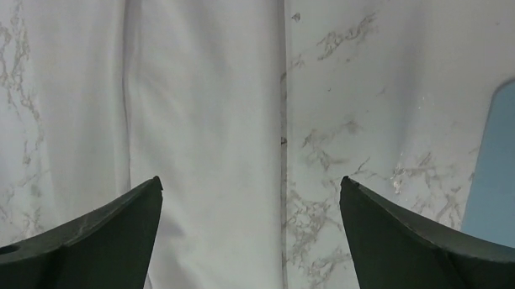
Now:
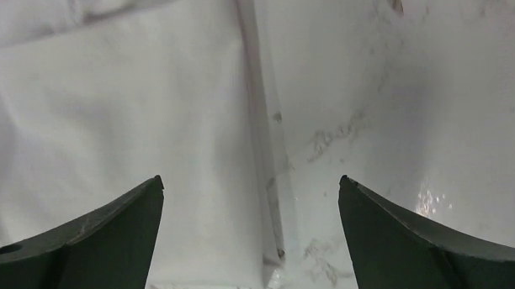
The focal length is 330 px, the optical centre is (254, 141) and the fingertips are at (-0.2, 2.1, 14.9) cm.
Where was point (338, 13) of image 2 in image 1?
out of view
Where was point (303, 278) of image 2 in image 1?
[300, 163]
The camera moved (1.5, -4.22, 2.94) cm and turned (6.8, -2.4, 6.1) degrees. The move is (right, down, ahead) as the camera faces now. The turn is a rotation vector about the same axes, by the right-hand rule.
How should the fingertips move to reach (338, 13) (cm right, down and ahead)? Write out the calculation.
In image 1: out of view, so can't triangulate
Depth ~ 16.3 cm
Right of the camera = (x - centre x) * depth / focal length = (338 - 254) * 16.3 / 330 = 4.1 cm
Down from the camera = (y - centre y) * depth / focal length = (13 - 141) * 16.3 / 330 = -6.3 cm
Offset = (right, down, depth) - fingertips = (4.1, -6.3, 16.3) - (-0.2, 2.1, 14.9) = (4.3, -8.4, 1.4) cm
Is that point where the fingertips would close? no
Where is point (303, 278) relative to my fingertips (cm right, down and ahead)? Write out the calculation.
In image 1: (300, 163)
Lens distortion: small
With the camera's turn undone = (300, 163) rotated by (-6.8, 2.4, -6.1) degrees = (319, 197)
Shift in y = 197 - 278 = -81 px
Pixels from centre = 197 - 141 = 56 px
Depth = (focal length * move down - pixels from centre * move ahead) / shift = (330 * (-4.22) - 56 * 2.94) / (-81) = (-1392.6 - 164.64) / (-81) = -1557.24 / (-81) = 19.2 cm
Right of the camera = (x - centre x) * depth / focal length = (303 - 254) * 19.2 / 330 = 2.9 cm
Down from the camera = (y - centre y) * depth / focal length = (278 - 141) * 19.2 / 330 = 8.0 cm
Offset = (right, down, depth) - fingertips = (2.9, 8.0, 19.2) - (-0.2, 2.1, 14.9) = (3.1, 5.9, 4.3) cm
Is that point where the fingertips would close? no
